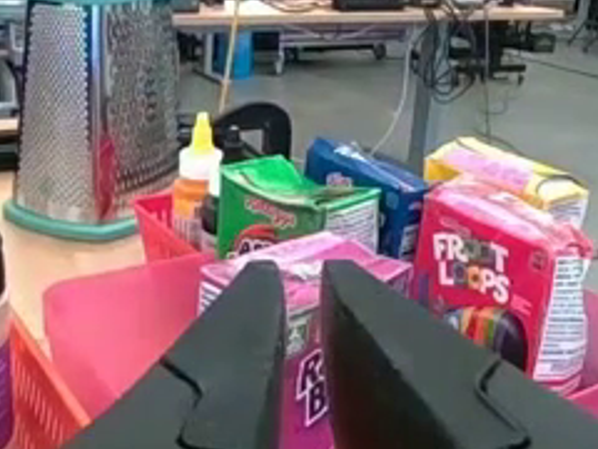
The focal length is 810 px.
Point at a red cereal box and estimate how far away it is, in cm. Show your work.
Pixel: (504, 260)
Opposite edges: (418, 232), (584, 319)
Apparent size = √((584 − 418)² + (319 − 232)²) = 187 px
Physical size ≈ 7.9 cm
Depth = focal length × physical size / apparent size = 810 × 7.9 / 187 = 34.2 cm
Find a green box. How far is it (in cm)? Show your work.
Pixel: (277, 208)
Opposite edges: (220, 207), (377, 207)
Apparent size = 377 − 220 = 157 px
Physical size ≈ 8.0 cm
Depth = focal length × physical size / apparent size = 810 × 8.0 / 157 = 41.3 cm
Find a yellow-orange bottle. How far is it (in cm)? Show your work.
Pixel: (200, 158)
Opposite edges: (183, 238), (208, 118)
Apparent size = √((208 − 183)² + (238 − 118)²) = 123 px
Physical size ≈ 7.6 cm
Depth = focal length × physical size / apparent size = 810 × 7.6 / 123 = 50.0 cm
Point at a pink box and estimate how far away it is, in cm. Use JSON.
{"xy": [305, 425], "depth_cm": 28.5}
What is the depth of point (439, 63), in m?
3.128
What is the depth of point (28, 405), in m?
0.359
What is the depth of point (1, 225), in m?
0.633
